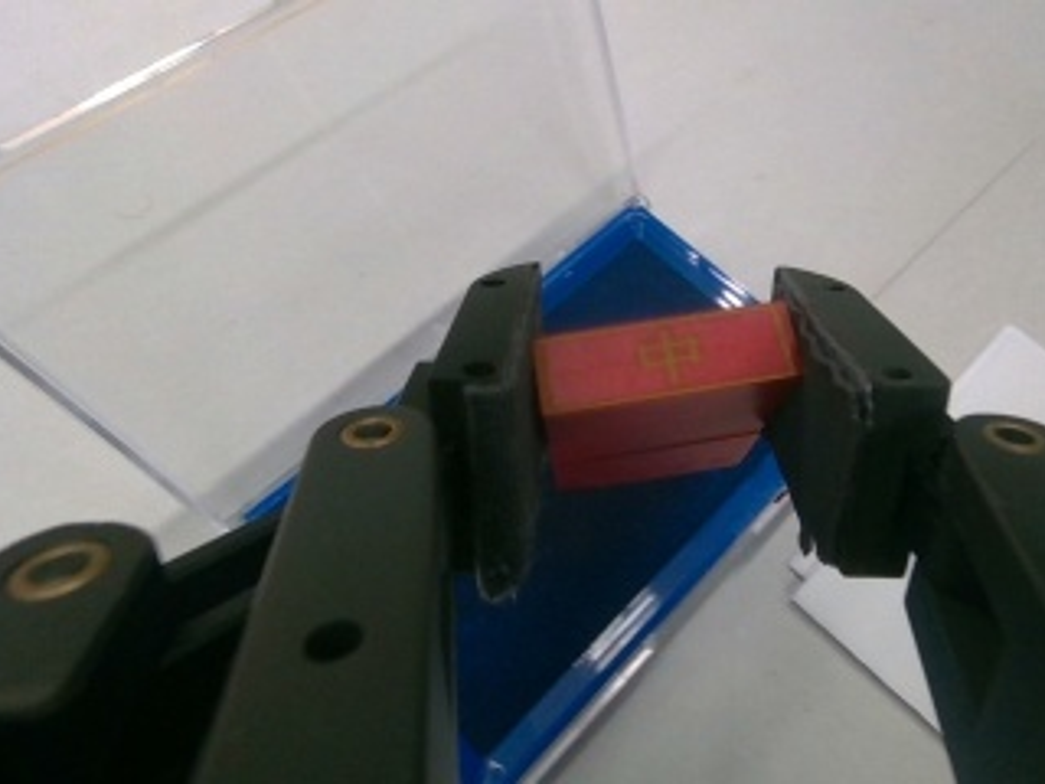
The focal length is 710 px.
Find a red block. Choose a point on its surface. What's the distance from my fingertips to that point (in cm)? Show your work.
Where the fingertips would meet: at (638, 361), depth: about 10.8 cm
Red block: at (661, 387), depth: about 9.5 cm
Ahead = object depth - fingertip depth = 9.5 - 10.8 = -1.3 cm
Right of the fingertips: about 0.2 cm
Down from the fingertips: about 0.4 cm
Straight-line distance = sqrt(ahead^2 + right^2 + down^2) = sqrt((-1.3)^2 + 0.2^2 + 0.4^2) = 1.4 cm
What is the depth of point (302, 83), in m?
0.147
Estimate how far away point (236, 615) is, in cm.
6.7
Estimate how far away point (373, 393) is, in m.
0.189
